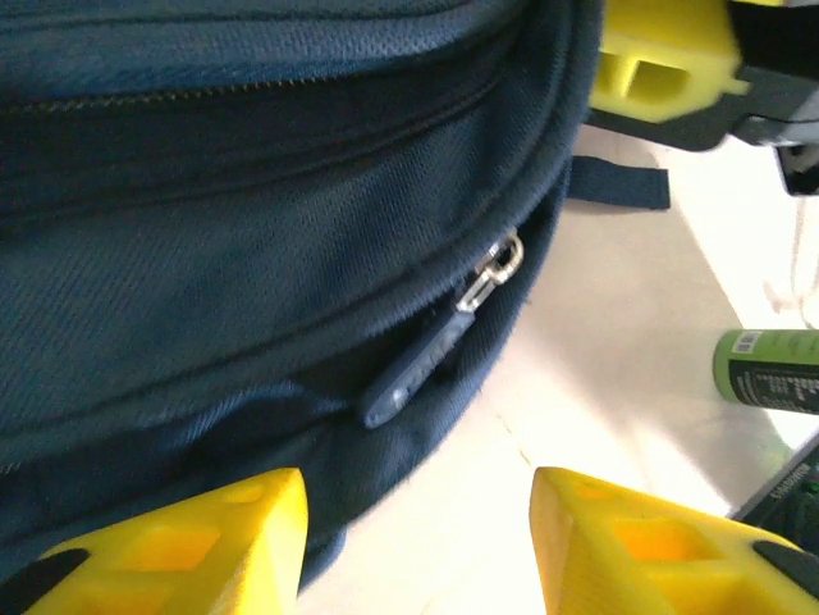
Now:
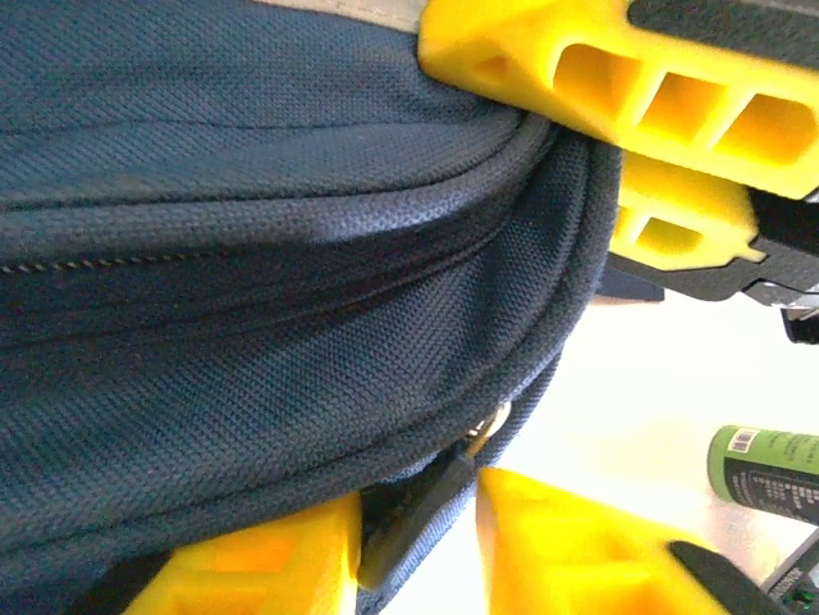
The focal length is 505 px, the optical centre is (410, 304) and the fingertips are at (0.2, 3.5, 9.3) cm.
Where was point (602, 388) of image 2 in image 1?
[600, 296]
